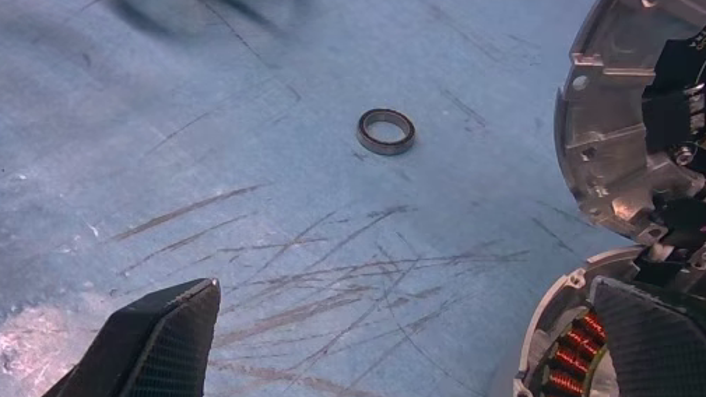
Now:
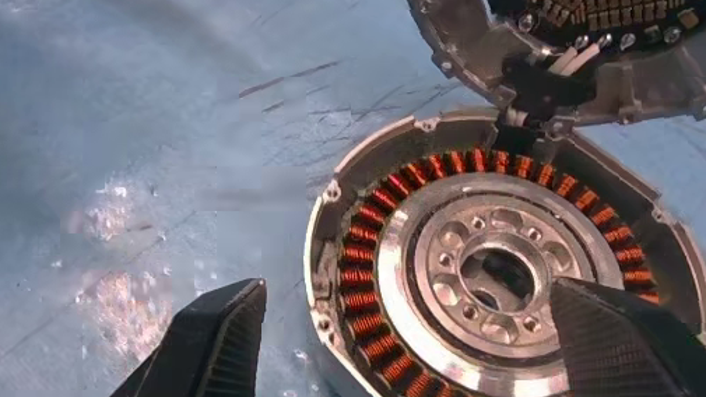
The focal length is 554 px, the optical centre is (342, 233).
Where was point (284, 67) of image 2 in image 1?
[191, 195]
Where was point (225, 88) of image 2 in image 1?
[116, 223]
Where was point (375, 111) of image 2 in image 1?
[296, 249]
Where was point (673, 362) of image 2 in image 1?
on the gripper
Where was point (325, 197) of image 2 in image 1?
moved
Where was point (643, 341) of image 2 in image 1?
on the gripper
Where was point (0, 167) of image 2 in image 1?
out of view
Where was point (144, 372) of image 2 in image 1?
on the gripper
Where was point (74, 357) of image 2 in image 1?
out of view
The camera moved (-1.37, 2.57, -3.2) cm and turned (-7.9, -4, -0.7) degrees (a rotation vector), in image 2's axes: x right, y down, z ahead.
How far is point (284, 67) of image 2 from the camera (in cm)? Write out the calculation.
Match in image 1: (191, 195)
Lens distortion: small
Corrected for the turn = (191, 195) rotated by (7.9, 4, 0.7) degrees = (230, 117)
Disparity in x = 230 − 284 = -54 px
Pixels from centre = 230 − 342 = -112 px
Depth = (focal length × move right − pixels from centre × move ahead) / disparity = (554 × (-1.37) − (-112) × (-3.2)) / (-54) = (-758.98 − 358.4) / (-54) = -1117.38 / (-54) = 20.7 cm
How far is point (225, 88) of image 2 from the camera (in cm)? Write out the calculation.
Match in image 1: (116, 223)
Lens distortion: small
Corrected for the turn = (116, 223) rotated by (7.9, 4, 0.7) degrees = (158, 145)
Disparity in x = 158 − 225 = -67 px
Pixels from centre = 158 − 342 = -184 px
Depth = (focal length × move right − pixels from centre × move ahead) / disparity = (554 × (-1.37) − (-184) × (-3.2)) / (-67) = (-758.98 − 588.8) / (-67) = -1347.78 / (-67) = 20.1 cm
